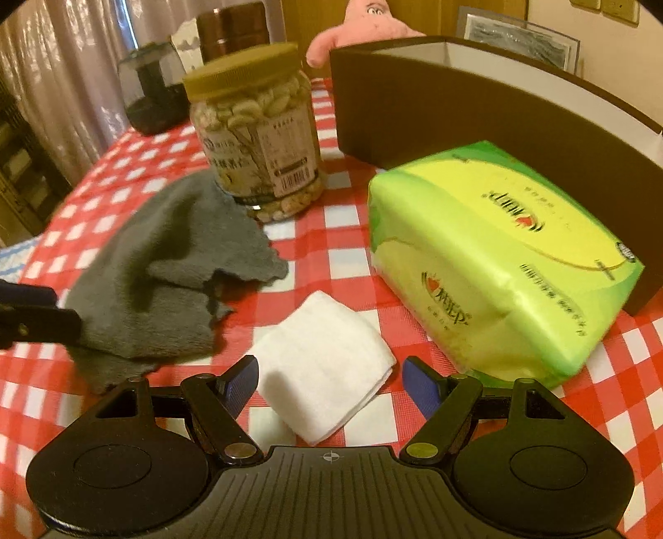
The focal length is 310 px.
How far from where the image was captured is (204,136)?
0.665 ft

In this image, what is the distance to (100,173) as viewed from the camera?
14.92 inches

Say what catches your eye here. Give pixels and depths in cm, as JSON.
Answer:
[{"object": "brown box", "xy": [477, 111], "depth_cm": 17.9}, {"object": "green tissue pack", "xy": [497, 257], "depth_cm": 10.7}, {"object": "folded white cloth", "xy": [327, 365], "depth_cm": 17.3}]

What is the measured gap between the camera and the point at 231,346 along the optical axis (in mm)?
190

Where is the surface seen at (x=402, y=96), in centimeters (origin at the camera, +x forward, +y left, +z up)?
(21.6, -5.9, 15.5)

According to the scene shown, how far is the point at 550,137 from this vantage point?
14.8cm

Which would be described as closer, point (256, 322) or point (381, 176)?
point (381, 176)

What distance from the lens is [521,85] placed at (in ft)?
0.975

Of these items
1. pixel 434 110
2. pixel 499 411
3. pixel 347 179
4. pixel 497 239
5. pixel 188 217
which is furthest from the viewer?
pixel 347 179

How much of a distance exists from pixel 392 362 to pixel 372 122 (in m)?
0.216

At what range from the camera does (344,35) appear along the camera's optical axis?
35.9cm

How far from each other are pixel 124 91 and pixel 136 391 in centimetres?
57.5

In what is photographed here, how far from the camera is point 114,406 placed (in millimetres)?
71

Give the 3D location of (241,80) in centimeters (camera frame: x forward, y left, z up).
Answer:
(16.5, 5.9, 13.5)

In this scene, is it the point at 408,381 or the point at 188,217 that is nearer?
the point at 408,381

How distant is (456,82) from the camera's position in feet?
0.572

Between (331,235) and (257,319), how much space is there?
88mm

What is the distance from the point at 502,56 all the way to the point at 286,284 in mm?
415
